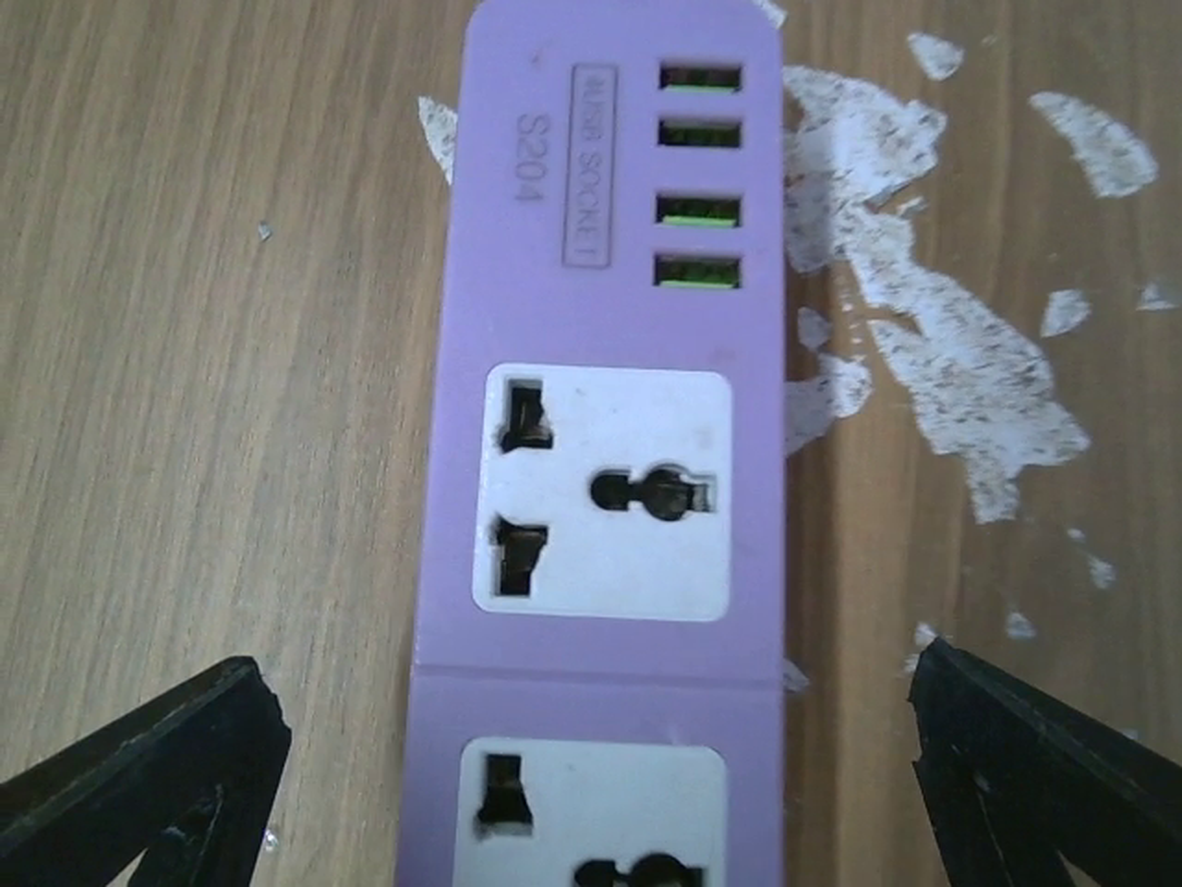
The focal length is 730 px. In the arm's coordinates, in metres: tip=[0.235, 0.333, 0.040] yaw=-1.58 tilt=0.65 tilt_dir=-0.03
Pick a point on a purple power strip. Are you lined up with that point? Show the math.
Purple power strip: pixel (597, 697)
Spot straight below the gripper: (597, 694)
Gap right in the picture ≈ 0.000 m
Gap up in the picture ≈ 0.000 m
Picture right, in the arm's axes = (cos(yaw), sin(yaw)) = (cos(-1.58), sin(-1.58)) = (-0.009, -1.000)
Picture up, in the arm's axes = (-sin(yaw), cos(yaw)) = (1.000, -0.009)
Move = gap right × picture right + gap up × picture up = 0.000 × (-0.009, -1.000) + 0.000 × (1.000, -0.009) = (0.000, 0.000) m
Goal = tip + move = (0.235, 0.333) + (0.000, 0.000) = (0.235, 0.333) m
Length of the move = √(0.000² + 0.000²) = 0.000 m
Lined up (within 0.02 m)? 0.000 < 0.02, so yes
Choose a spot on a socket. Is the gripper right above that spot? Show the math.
Socket: pixel (604, 462)
Spot straight below the gripper: (597, 694)
Gap right in the picture ≈ 0.002 m
Gap up in the picture ≈ 0.031 m
Picture right, in the arm's axes = (cos(yaw), sin(yaw)) = (cos(-1.58), sin(-1.58)) = (-0.009, -1.000)
Picture up, in the arm's axes = (-sin(yaw), cos(yaw)) = (1.000, -0.009)
Move = gap right × picture right + gap up × picture up = 0.002 × (-0.009, -1.000) + 0.031 × (1.000, -0.009) = (0.031, -0.002) m
Goal = tip + move = (0.235, 0.333) + (0.031, -0.002) = (0.266, 0.331) m
Length of the move = √(0.031² + (-0.002)²) = 0.031 m
Lined up (within 0.02 m)? 0.031 ≥ 0.02, so no
